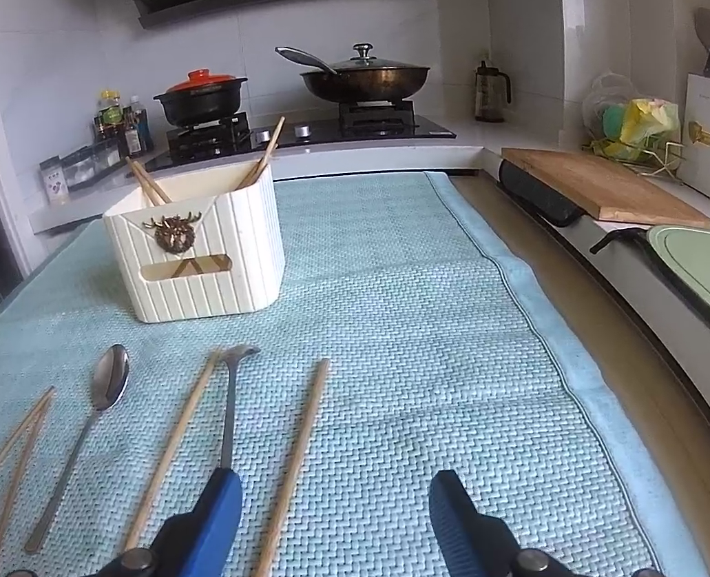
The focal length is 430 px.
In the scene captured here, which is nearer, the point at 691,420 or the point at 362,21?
the point at 691,420

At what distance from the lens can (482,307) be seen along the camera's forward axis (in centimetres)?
40.0

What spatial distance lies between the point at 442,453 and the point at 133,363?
11.50 inches

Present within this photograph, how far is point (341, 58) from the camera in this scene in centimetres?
122.1

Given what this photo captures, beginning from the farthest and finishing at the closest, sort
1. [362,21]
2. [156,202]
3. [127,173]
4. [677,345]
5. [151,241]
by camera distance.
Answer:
[362,21]
[127,173]
[156,202]
[151,241]
[677,345]

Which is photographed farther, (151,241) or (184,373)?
(151,241)

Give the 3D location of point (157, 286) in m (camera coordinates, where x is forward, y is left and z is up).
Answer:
(0.393, 0.197, 0.008)

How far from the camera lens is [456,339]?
36.1cm

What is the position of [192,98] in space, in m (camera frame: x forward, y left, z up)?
(0.941, 0.395, 0.495)

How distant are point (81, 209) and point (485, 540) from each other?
1.008 meters

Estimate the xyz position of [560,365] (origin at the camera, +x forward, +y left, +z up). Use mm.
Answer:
(321, -173, -58)

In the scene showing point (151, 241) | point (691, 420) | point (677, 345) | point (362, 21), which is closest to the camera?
point (691, 420)

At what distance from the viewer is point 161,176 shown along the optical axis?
0.819m

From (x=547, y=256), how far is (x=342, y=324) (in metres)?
0.289

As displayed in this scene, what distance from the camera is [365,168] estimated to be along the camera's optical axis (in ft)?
2.679

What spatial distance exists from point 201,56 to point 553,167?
114.3 centimetres

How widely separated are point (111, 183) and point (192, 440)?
2.727 ft

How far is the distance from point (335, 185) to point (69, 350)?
0.535 metres

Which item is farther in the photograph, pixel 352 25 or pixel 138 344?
pixel 352 25

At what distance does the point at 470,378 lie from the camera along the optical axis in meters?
0.314

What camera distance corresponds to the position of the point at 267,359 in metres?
0.345

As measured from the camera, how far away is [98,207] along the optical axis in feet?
2.664

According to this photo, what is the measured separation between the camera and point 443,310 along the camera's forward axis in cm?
40.3
